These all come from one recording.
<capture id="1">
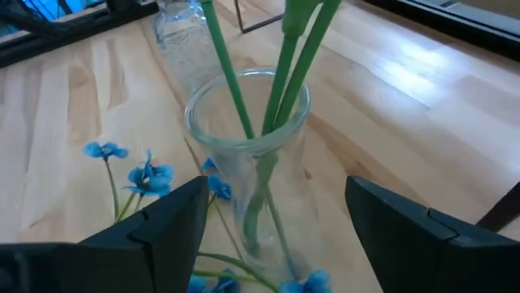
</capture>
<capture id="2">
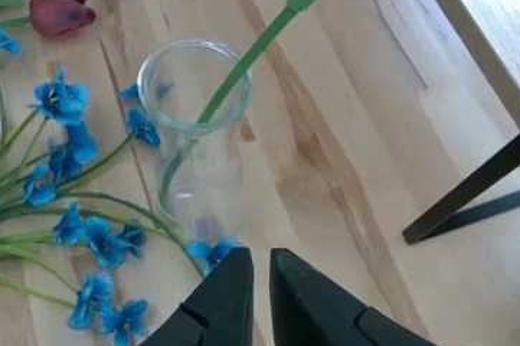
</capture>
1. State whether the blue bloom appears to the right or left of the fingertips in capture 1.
left
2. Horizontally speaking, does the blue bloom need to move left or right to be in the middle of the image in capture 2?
right
